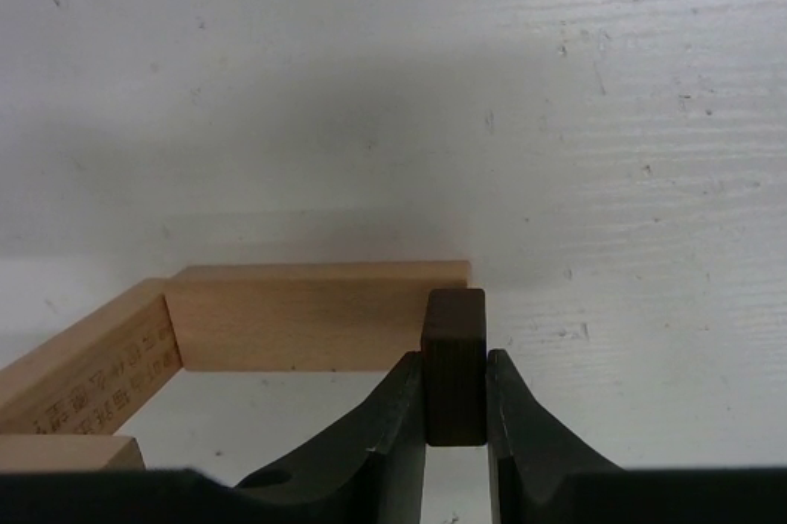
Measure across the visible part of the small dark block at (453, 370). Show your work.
Physical span ≈ 4.2 cm
Endpoints: (453, 288), (453, 445)
Span in pixels = 445 − 288 = 157 px
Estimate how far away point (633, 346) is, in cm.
18.3
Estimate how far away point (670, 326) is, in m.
0.179
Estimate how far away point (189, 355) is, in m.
0.177
